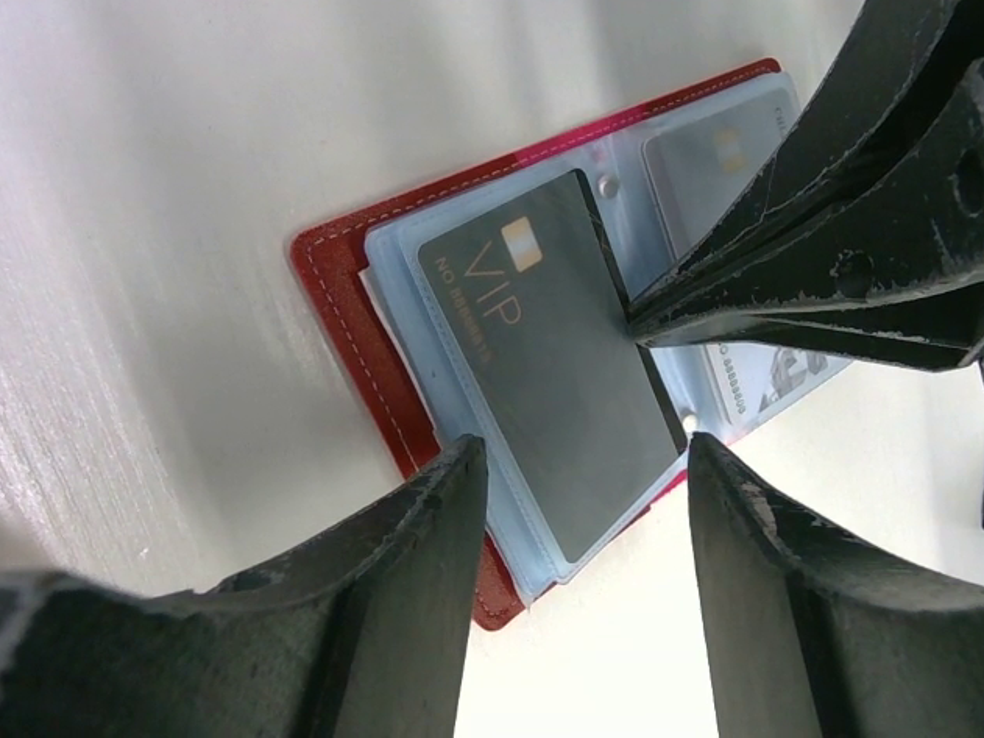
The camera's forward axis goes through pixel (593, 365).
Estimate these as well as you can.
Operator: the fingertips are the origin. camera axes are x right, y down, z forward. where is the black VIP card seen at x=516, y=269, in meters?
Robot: (-0.016, -0.042, 0.011)
